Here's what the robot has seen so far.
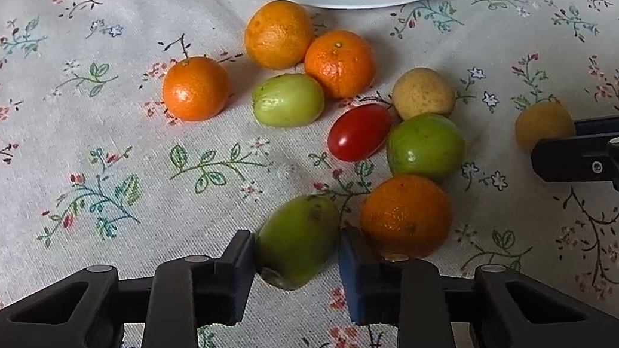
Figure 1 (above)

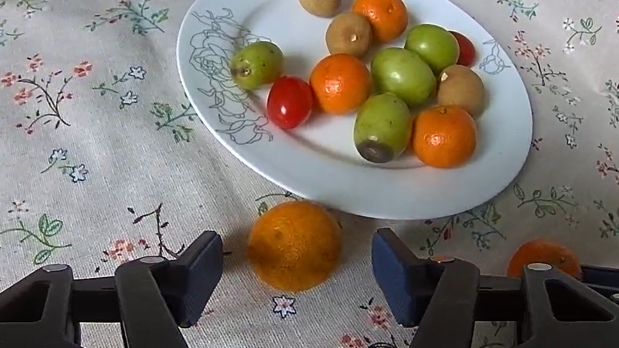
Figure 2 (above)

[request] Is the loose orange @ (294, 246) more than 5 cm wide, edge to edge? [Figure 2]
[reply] nope
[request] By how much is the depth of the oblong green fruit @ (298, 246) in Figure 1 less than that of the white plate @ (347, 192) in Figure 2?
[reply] 4.1 cm
